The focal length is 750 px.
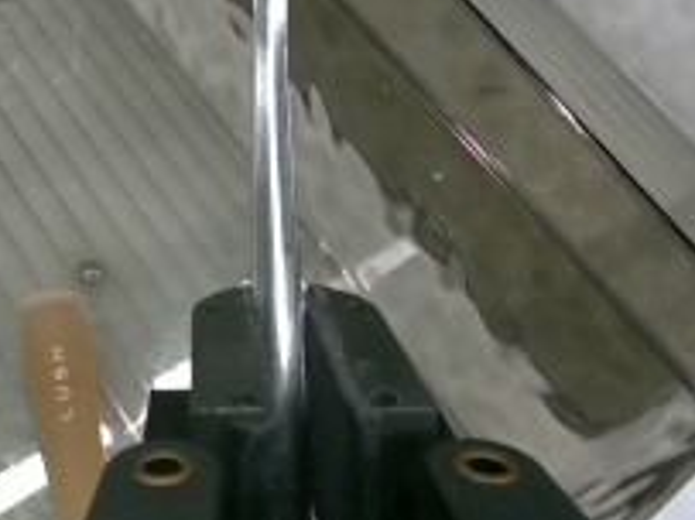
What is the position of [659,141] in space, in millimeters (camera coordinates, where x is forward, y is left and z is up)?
(347, -130, 50)

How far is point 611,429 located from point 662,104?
207 mm

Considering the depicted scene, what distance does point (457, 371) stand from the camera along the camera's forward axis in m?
0.229

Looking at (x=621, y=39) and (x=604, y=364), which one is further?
(x=621, y=39)

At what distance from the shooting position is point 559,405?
0.669ft

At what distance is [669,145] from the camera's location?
34.8 cm

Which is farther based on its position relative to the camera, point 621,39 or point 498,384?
point 621,39

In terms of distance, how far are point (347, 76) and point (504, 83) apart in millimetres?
43

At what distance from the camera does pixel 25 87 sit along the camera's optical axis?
0.799ft

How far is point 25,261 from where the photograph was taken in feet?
0.692

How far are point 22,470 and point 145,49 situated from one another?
161 millimetres

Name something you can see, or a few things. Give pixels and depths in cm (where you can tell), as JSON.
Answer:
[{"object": "wooden handle", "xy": [59, 384], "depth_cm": 18.1}, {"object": "spoon handle", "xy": [272, 145]}]

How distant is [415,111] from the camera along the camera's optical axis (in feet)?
0.657

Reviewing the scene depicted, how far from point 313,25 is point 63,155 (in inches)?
3.56

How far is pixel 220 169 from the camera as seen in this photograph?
254 millimetres

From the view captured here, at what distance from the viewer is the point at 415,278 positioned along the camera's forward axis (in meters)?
0.226

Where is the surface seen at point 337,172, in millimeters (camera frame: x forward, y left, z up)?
(234, 4, 27)

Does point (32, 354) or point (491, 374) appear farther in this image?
point (491, 374)
